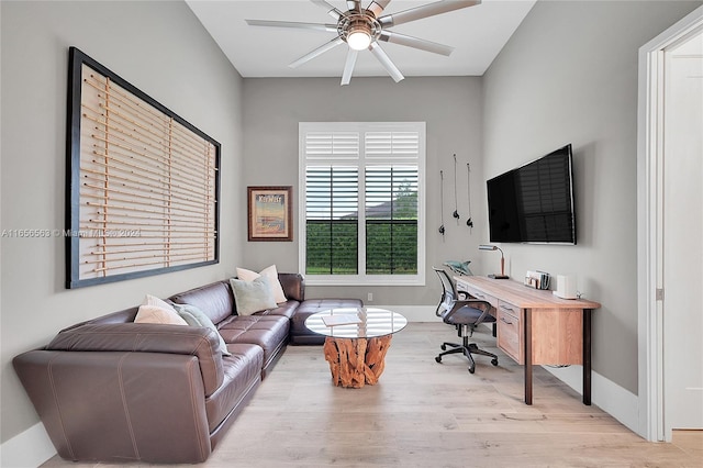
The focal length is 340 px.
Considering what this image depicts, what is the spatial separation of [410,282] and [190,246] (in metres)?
2.91

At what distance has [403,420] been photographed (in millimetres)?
2285

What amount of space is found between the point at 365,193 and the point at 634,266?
3285 millimetres

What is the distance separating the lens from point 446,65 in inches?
179

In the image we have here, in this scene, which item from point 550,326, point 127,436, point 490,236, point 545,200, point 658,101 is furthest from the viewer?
point 490,236

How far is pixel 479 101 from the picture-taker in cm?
489

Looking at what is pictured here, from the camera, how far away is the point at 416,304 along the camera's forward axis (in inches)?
192

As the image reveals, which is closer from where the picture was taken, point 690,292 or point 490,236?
point 690,292

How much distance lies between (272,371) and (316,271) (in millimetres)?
1964

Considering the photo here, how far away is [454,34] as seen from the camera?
153 inches

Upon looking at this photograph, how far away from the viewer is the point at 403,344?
387 cm

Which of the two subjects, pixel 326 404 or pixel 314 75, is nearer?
pixel 326 404

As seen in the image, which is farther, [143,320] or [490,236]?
[490,236]

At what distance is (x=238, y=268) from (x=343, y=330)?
232cm

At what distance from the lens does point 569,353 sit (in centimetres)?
251

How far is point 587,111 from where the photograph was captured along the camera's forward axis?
8.57ft

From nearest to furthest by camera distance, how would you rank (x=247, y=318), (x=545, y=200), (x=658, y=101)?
1. (x=658, y=101)
2. (x=545, y=200)
3. (x=247, y=318)

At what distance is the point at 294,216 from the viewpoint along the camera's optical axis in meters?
4.90

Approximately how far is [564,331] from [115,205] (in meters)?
3.30

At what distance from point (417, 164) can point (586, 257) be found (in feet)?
8.83

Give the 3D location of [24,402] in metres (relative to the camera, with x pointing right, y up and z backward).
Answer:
(-1.65, -0.85, -1.73)

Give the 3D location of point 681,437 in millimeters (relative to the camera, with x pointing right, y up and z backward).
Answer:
(2021, -1248, -2092)

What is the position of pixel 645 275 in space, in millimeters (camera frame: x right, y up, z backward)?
(1767, -248, -2055)
